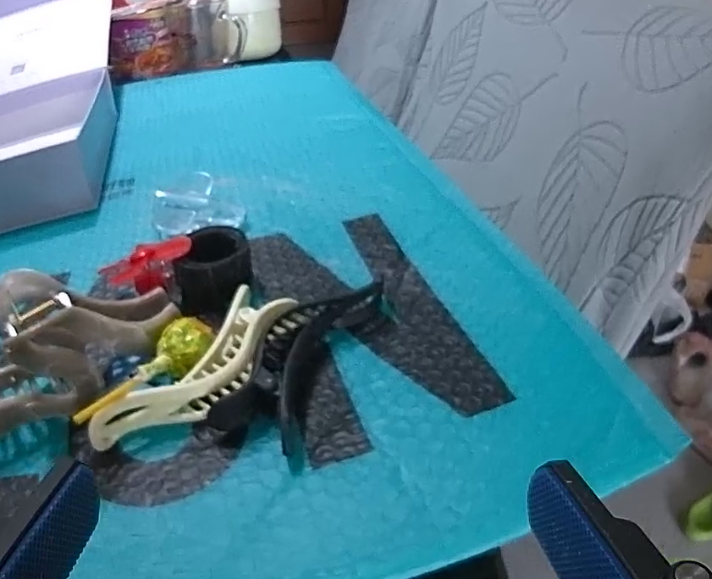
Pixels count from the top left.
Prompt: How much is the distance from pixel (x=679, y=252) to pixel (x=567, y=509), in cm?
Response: 31.9 centimeters

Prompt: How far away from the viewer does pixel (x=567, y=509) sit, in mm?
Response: 90 millimeters

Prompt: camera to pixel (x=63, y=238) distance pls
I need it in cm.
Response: 32.2 centimeters

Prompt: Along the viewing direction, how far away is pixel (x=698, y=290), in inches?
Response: 55.5 inches

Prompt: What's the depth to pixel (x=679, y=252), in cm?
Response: 33.2 centimeters

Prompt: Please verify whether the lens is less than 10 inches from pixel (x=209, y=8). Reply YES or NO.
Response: NO

